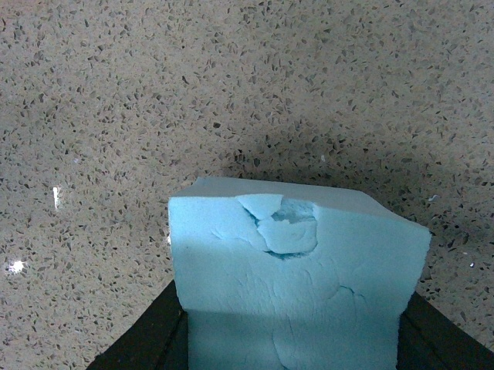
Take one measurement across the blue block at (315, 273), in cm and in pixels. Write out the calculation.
Actual size ~ 5.7 cm
Edges: (175, 273), (420, 273)
Apparent size = 420 - 175 = 245 px
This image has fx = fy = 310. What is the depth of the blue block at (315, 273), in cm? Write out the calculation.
Depth = focal length * actual size / apparent size = 310 * 5.7 / 245 = 7.2 cm
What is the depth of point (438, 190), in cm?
12.4
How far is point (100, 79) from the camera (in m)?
0.142
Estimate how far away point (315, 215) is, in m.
0.070
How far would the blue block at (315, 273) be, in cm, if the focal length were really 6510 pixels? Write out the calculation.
Depth = focal length * actual size / apparent size = 6510 * 5.7 / 245 = 151.5 cm
